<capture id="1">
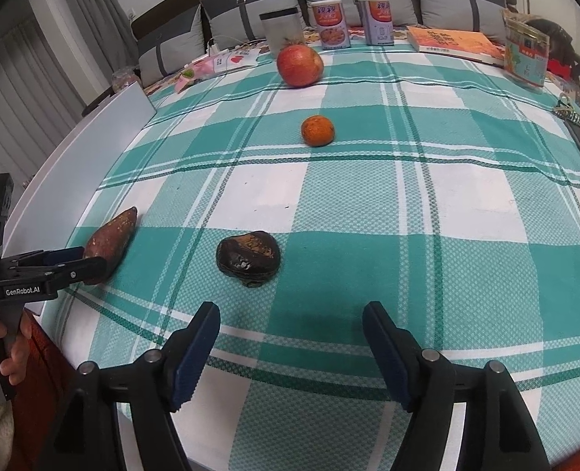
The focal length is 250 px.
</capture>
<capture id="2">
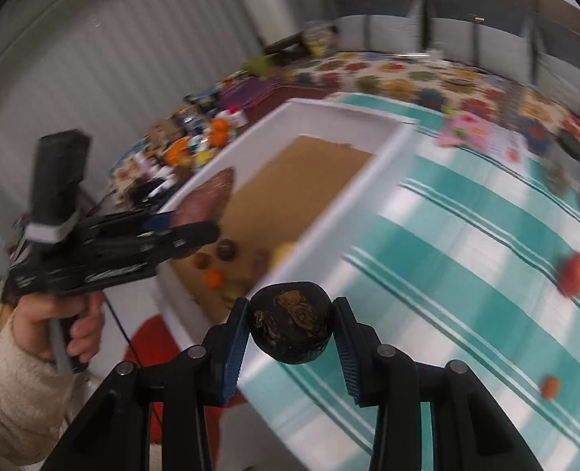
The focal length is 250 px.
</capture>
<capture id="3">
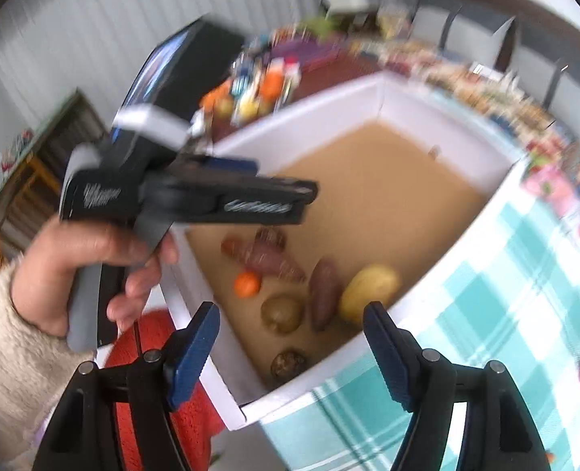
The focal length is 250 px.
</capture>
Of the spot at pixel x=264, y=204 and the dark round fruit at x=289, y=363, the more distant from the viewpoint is the dark round fruit at x=289, y=363.
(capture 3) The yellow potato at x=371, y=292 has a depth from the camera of 8.9 inches.
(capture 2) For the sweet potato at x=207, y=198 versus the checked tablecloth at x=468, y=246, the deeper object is the checked tablecloth.
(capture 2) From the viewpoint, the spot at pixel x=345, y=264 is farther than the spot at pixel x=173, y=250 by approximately 7.8 inches.
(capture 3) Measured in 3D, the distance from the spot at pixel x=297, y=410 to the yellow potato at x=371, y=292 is 6.2 inches.
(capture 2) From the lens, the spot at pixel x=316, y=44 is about 45.6 inches away.
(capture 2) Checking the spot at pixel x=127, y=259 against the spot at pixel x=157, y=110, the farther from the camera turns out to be the spot at pixel x=157, y=110.
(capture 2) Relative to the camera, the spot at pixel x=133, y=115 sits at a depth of 83.4 inches.
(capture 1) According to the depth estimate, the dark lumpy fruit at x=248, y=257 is 5.7 inches from the camera.
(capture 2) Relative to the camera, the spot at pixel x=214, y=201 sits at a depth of 8.1 inches.
